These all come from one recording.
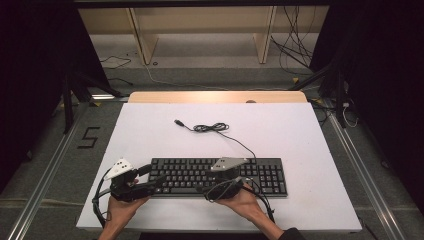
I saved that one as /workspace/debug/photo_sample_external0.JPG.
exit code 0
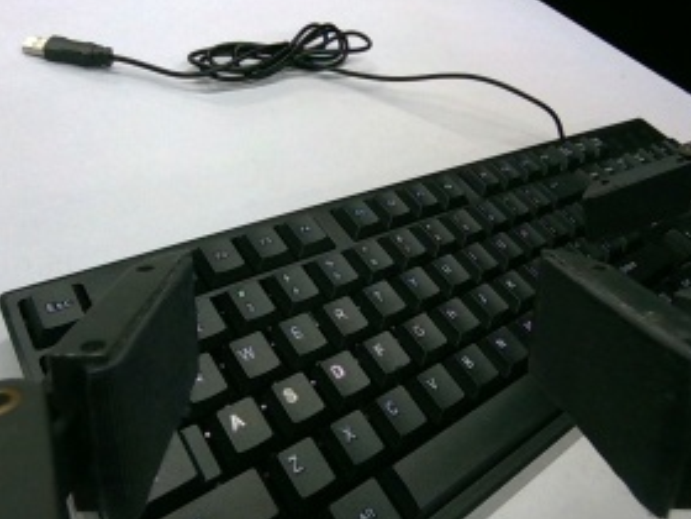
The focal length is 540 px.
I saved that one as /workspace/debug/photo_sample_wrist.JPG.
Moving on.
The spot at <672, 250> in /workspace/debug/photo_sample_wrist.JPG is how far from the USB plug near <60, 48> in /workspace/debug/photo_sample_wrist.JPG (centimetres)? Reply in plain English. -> The 3D distance between the USB plug near <60, 48> in /workspace/debug/photo_sample_wrist.JPG and the spot at <672, 250> in /workspace/debug/photo_sample_wrist.JPG comes to 34.7cm.
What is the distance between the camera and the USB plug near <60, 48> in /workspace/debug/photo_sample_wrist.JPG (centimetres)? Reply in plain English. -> Measured from the camera, the USB plug near <60, 48> in /workspace/debug/photo_sample_wrist.JPG is 28.0cm away.
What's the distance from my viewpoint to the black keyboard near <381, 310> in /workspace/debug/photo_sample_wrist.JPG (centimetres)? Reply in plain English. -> The black keyboard near <381, 310> in /workspace/debug/photo_sample_wrist.JPG lies at roughly 19.8cm from the camera.
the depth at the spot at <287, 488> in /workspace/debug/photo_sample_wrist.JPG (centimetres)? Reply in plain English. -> The scene depth at the spot at <287, 488> in /workspace/debug/photo_sample_wrist.JPG is 14.9cm.
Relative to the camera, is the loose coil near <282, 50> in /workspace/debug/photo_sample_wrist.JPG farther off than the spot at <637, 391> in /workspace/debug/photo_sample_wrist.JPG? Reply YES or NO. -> YES.
